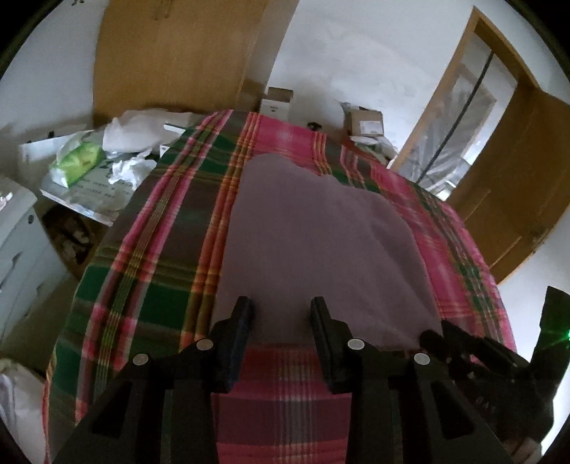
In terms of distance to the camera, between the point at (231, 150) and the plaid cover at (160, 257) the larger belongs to the point at (231, 150).
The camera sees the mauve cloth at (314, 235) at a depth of one hundred seventy millimetres.
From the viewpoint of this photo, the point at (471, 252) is three hundred ninety-six millimetres away.
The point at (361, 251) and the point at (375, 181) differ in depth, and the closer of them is the point at (361, 251).
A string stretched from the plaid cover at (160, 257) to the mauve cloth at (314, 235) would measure one hundred thirty-one millimetres.
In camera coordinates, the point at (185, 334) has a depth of one hundred thirty-six millimetres.
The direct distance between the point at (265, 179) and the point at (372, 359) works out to one hundred sixty-nine millimetres.
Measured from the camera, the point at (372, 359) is sixty-eight millimetres away.
